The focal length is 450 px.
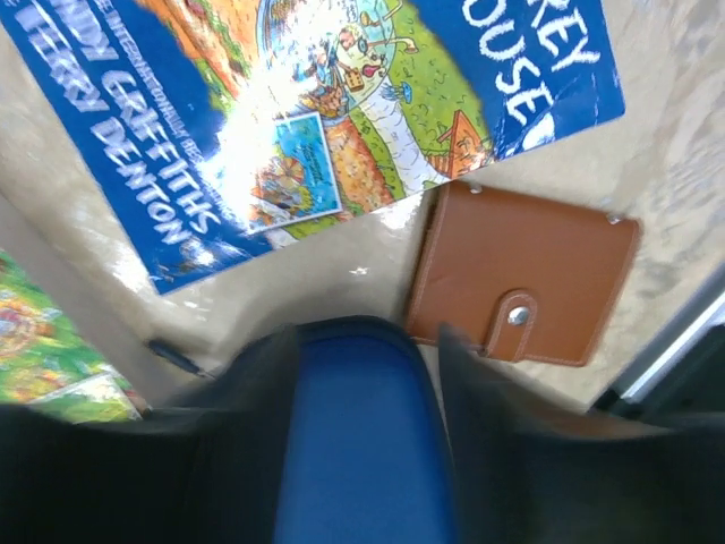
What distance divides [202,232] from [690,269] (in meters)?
0.250

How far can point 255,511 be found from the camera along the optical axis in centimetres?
8.7

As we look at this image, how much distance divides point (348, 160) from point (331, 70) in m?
0.032

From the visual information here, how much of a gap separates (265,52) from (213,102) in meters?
0.026

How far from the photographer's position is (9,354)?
0.599 ft

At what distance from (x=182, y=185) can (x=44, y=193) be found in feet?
0.231

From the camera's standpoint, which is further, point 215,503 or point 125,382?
point 125,382

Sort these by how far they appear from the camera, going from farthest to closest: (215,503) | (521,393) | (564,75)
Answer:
(564,75), (521,393), (215,503)

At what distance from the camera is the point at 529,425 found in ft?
0.213

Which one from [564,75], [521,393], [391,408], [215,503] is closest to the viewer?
[215,503]

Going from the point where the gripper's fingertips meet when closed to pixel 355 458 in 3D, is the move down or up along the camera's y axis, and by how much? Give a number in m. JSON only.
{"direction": "down", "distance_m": 0.063}

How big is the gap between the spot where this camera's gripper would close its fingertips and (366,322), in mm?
58

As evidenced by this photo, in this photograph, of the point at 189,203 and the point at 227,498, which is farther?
the point at 189,203

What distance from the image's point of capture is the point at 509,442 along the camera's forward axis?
6.7 cm

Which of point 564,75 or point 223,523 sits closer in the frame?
point 223,523

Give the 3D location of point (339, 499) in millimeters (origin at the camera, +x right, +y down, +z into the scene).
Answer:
(-15, 101, 204)

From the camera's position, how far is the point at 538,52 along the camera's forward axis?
0.166 metres

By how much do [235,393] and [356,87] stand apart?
123 millimetres

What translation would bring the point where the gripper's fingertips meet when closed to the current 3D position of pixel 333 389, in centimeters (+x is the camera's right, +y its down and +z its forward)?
(-1.5, 2.9, 4.0)

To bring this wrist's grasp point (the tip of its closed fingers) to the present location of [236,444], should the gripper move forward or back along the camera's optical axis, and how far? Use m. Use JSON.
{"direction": "back", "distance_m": 0.074}

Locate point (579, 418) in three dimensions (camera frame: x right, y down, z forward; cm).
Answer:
(3.3, 2.2, 7.1)

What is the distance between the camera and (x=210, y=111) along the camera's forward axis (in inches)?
6.33

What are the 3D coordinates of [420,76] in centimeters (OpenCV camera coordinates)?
(1.8, -7.6, 16.5)

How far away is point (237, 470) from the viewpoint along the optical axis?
76mm

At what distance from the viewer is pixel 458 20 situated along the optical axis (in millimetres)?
161

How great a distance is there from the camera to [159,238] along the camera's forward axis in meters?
0.171

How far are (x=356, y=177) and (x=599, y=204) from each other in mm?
129
